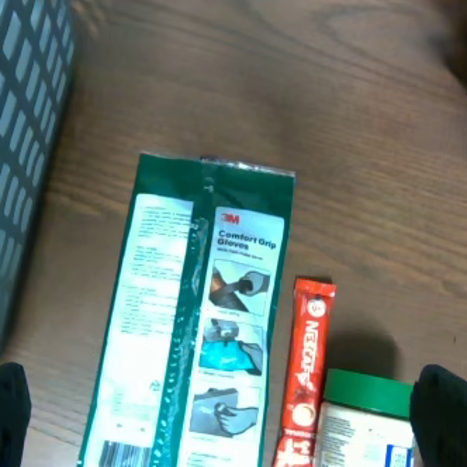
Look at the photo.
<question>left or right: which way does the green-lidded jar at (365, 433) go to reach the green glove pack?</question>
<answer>left</answer>
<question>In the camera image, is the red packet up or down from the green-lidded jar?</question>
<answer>up</answer>
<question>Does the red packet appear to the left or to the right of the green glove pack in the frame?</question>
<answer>right</answer>
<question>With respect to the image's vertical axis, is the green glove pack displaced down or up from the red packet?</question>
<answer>down</answer>
